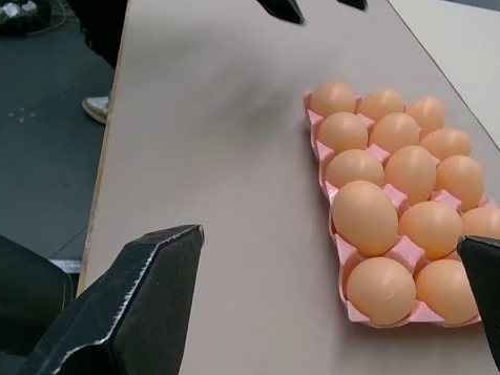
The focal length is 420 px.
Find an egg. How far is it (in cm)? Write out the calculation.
Location: (380, 286)
Opposite edges: (357, 265), (407, 314)
Size in pixels = sqrt((407 - 357)^2 + (314 - 265)^2) = 70 px
True size: about 3.9 cm
Depth = focal length * true size / size in pixels = 420 * 3.9 / 70 = 23.4 cm
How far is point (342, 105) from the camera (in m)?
0.357
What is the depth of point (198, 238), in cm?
10.3
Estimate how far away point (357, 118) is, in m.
0.330
